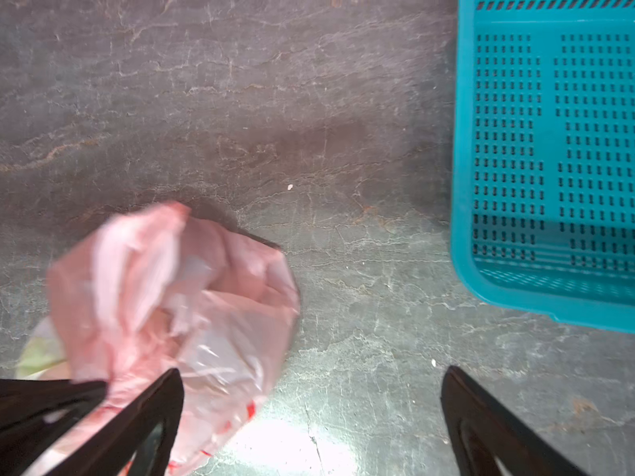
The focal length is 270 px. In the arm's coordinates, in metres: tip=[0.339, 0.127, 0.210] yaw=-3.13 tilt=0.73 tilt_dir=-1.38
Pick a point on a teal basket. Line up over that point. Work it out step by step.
Teal basket: pixel (574, 222)
Spot straight below the gripper: (335, 330)
Error right in the image ≈ 0.244 m
Error up in the image ≈ 0.097 m
Image right, in the arm's axes = (cos(yaw), sin(yaw)) = (cos(-3.13), sin(-3.13)) = (-1.000, -0.012)
Image up, in the arm's axes = (-sin(yaw), cos(yaw)) = (0.012, -1.000)
Move = error right × image right + error up × image up = 0.244 × (-1.000, -0.012) + 0.097 × (0.012, -1.000) = (-0.243, -0.100) m
Goal = tip + move = (0.339, 0.127) + (-0.243, -0.100) = (0.096, 0.027) m
Length of the move = √((-0.243)² + (-0.100)²) = 0.263 m
Lined up already (within 0.02 m)? 0.263 ≥ 0.02, so no
